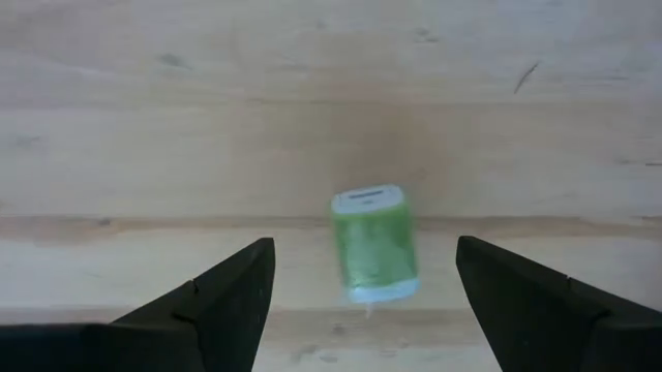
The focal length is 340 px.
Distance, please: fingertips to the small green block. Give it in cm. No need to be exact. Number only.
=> 2
